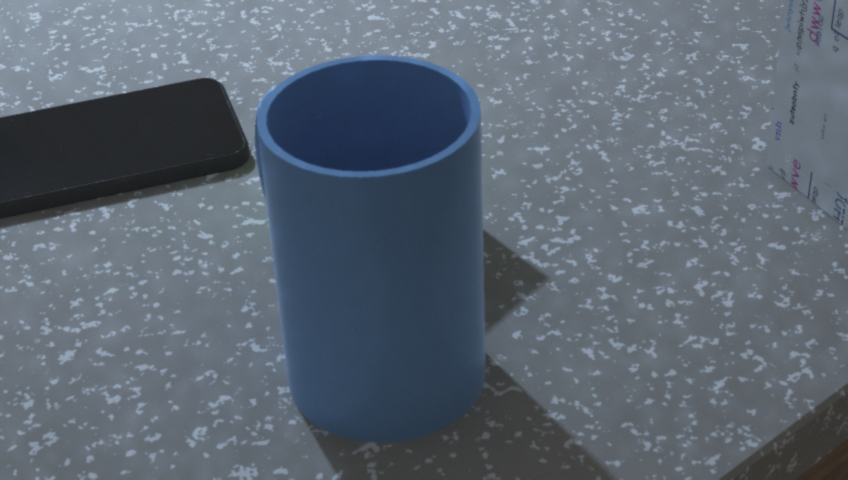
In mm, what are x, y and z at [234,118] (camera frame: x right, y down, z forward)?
(-84, -54, 696)

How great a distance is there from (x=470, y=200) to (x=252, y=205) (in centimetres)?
17.6

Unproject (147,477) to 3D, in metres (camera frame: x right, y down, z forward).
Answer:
(-0.094, 0.081, 0.534)

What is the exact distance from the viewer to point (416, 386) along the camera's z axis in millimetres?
530

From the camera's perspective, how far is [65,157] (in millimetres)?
676

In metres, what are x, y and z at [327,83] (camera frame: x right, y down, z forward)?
(-0.033, -0.053, 0.531)

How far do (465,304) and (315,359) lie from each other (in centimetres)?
5.4

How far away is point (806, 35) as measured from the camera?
2.008ft

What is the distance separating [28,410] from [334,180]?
0.535 feet

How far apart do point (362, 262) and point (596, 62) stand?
0.912 ft

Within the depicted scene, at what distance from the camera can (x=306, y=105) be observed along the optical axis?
0.530 meters

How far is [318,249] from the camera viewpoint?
1.630 feet

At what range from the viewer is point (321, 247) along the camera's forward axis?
496 mm

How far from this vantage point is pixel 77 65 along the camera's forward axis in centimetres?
75.3

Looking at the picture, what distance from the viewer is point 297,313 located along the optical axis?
1.717 ft

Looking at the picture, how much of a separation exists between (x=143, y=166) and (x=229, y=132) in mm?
42

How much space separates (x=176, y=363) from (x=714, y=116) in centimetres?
26.9

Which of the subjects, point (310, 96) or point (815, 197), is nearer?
point (310, 96)

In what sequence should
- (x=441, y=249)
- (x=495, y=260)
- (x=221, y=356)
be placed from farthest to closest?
(x=495, y=260) > (x=221, y=356) > (x=441, y=249)

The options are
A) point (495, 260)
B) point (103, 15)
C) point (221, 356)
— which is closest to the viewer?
point (221, 356)

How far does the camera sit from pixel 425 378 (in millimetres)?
529

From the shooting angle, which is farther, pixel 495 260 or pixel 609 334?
pixel 495 260

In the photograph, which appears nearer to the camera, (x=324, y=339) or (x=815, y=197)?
(x=324, y=339)
